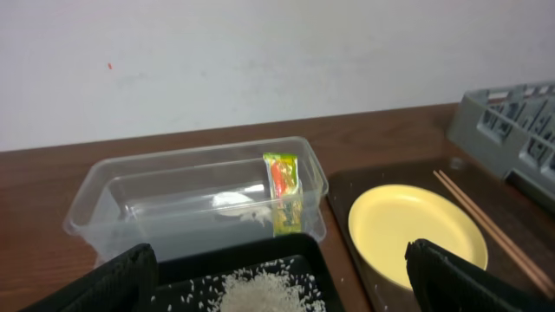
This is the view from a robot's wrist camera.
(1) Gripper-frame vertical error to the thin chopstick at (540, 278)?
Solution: down: 226mm
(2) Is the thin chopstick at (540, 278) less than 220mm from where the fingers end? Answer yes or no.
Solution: no
